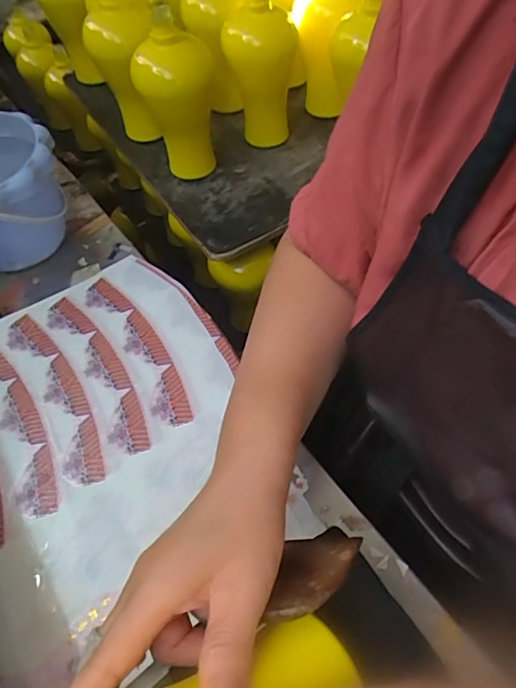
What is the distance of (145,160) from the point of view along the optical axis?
2.606ft

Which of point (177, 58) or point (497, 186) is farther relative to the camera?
point (177, 58)

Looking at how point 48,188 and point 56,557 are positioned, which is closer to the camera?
point 56,557

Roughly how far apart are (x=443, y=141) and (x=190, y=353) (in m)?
0.314

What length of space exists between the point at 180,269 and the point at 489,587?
942 millimetres

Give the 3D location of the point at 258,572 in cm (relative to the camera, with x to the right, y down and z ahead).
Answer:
(0.0, 11.2, 23.9)

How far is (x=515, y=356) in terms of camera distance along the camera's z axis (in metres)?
0.232

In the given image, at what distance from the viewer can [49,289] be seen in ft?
1.795

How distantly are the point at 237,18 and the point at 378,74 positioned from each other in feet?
1.768

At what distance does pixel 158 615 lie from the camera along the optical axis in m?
0.227

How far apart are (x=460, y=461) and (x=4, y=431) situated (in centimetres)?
39.4

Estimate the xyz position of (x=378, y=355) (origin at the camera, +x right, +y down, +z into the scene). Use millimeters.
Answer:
(75, 7, 307)

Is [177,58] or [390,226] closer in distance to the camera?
[390,226]

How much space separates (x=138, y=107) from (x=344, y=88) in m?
0.317

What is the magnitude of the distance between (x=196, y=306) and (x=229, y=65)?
1.292 feet

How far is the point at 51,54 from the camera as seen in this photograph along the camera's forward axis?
1268mm

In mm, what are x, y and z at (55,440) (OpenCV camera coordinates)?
(-181, 87, 447)

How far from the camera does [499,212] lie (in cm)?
22.7

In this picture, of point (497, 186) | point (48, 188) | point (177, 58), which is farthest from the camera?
point (177, 58)

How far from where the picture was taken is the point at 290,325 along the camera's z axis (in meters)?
0.352

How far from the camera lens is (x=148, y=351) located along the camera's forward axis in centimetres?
49.2

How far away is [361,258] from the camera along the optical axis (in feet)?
1.099

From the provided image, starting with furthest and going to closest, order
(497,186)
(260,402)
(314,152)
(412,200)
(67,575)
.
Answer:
(314,152)
(67,575)
(260,402)
(412,200)
(497,186)
